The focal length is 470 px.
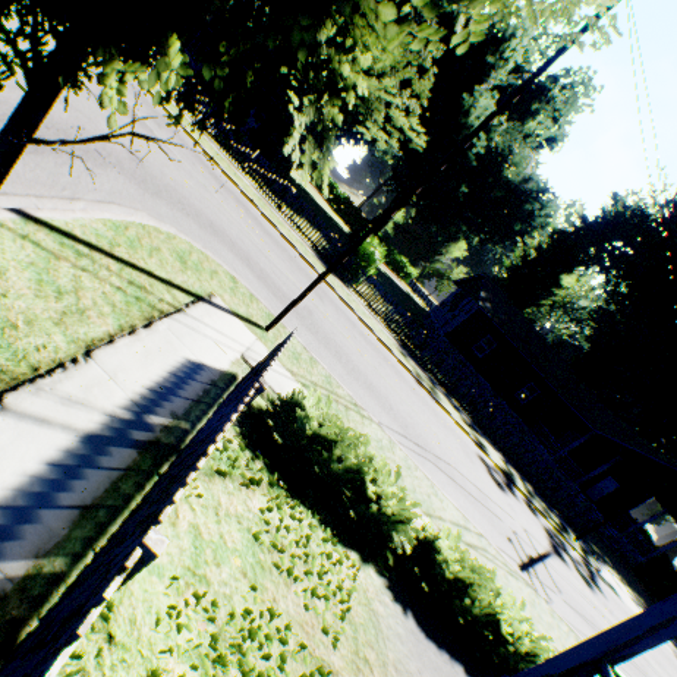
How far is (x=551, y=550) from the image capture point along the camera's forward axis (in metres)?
17.7

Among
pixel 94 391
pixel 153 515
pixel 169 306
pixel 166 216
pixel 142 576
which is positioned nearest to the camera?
pixel 153 515

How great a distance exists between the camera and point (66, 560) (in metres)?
3.12

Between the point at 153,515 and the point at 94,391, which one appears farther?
the point at 94,391

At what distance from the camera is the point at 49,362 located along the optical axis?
423cm

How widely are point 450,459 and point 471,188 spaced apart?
26879 millimetres

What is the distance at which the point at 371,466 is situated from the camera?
22.2 ft

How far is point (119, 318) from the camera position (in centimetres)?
567

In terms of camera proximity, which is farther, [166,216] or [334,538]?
[166,216]

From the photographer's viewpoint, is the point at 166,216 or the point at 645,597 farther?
the point at 645,597

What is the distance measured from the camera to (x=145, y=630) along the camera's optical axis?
336cm

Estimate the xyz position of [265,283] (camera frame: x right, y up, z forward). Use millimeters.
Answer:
(-1974, 1468, 12402)

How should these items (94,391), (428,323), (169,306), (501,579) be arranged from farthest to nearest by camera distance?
(428,323), (501,579), (169,306), (94,391)

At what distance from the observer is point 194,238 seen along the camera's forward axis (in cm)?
1030

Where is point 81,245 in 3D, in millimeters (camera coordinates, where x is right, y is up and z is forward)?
(-3543, 1283, 6137)

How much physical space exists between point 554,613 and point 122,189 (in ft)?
45.5

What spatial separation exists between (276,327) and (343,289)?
1131cm

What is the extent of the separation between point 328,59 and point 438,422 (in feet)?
50.6

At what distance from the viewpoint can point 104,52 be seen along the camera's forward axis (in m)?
2.45

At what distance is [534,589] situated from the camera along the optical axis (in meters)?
12.0

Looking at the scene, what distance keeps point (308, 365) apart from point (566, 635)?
8.79 m

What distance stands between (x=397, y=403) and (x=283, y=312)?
6.52 metres

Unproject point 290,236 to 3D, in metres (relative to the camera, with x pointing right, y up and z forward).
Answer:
(-2.11, 4.37, 20.05)
